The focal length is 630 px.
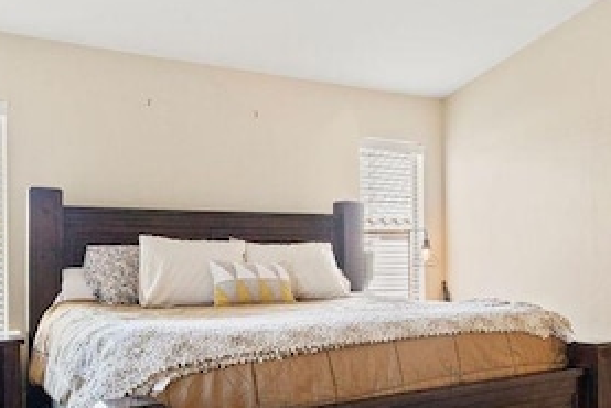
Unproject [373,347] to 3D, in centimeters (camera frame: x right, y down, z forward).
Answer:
(25, 51, 218)

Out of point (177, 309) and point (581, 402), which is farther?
point (177, 309)

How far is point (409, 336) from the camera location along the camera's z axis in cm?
225

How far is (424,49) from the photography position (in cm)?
466

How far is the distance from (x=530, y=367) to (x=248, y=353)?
121 cm

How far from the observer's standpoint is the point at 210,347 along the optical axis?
78.9 inches

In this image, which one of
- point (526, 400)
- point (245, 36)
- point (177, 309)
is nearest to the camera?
point (526, 400)

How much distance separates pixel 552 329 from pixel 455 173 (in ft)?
9.66

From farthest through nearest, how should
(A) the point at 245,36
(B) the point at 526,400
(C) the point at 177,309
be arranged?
1. (A) the point at 245,36
2. (C) the point at 177,309
3. (B) the point at 526,400

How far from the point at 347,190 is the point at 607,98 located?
2.08 m

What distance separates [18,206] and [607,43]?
150 inches

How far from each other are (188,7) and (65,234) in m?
1.56

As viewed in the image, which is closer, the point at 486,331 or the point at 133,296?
the point at 486,331

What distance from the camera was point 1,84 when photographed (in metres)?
4.12

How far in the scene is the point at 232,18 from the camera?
411cm

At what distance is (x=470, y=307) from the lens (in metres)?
2.77

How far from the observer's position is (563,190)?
4248 mm

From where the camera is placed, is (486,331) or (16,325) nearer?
(486,331)

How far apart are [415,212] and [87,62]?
274 centimetres

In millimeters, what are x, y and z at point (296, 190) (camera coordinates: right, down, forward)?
(-36, -87, 4919)

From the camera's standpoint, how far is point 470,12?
4.18 meters

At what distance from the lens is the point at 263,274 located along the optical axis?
381 centimetres

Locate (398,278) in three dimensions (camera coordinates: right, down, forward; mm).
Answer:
(819, 654, 5354)
